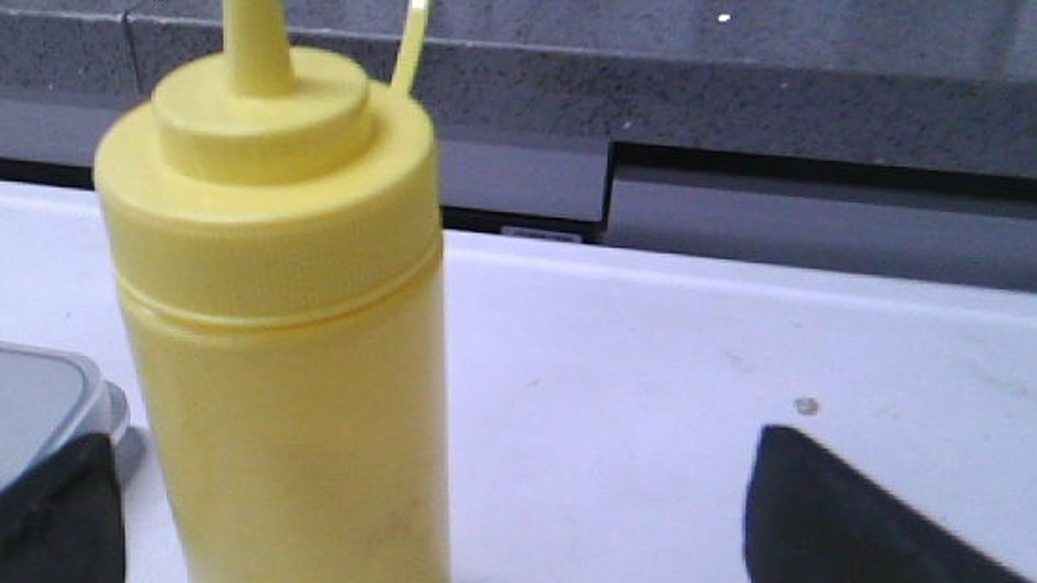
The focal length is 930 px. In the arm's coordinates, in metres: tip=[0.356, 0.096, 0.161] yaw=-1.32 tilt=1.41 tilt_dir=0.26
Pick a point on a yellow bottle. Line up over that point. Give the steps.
Yellow bottle: pixel (269, 192)
Going straight down, the gripper lands: below the picture
Gap right in the picture ≈ -0.028 m
Gap up in the picture ≈ 0.048 m
Picture right, in the arm's axes = (cos(yaw), sin(yaw)) = (cos(-1.32), sin(-1.32)) = (0.248, -0.969)
Picture up, in the arm's axes = (-sin(yaw), cos(yaw)) = (0.969, 0.248)
Move = gap right · picture right + gap up · picture up = -0.028 · (0.248, -0.969) + 0.048 · (0.969, 0.248) = (0.040, 0.039) m
Goal = tip + move = (0.356, 0.096) + (0.040, 0.039) = (0.396, 0.135) m
Length of the move = √(0.040² + 0.039²) = 0.056 m
Lined up before moving (within 0.02 m)? 0.056 ≥ 0.02, so no
